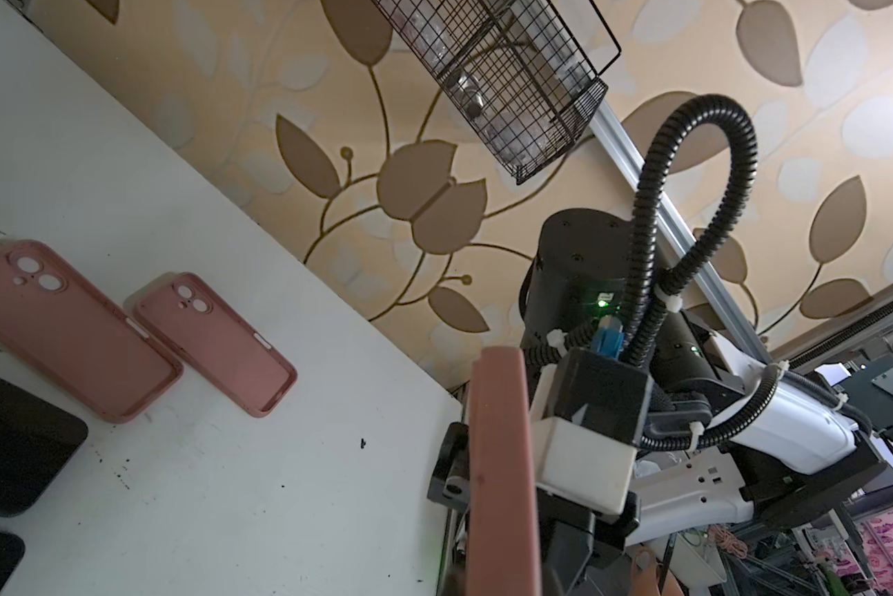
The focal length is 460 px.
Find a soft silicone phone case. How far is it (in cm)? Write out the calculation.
Pixel: (17, 289)
Endpoints: (29, 363), (92, 284)
Size in pixels = √((92 − 29)² + (363 − 284)²) = 101 px
Physical size ≈ 8.0 cm
Distance from the camera = focal length × physical size ÷ size in pixels = 460 × 8.0 ÷ 101 = 36.4 cm
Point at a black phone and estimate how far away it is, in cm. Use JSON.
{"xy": [3, 436], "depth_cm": 30.4}
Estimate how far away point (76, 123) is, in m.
0.47
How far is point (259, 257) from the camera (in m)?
0.57
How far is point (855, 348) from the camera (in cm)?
70.4
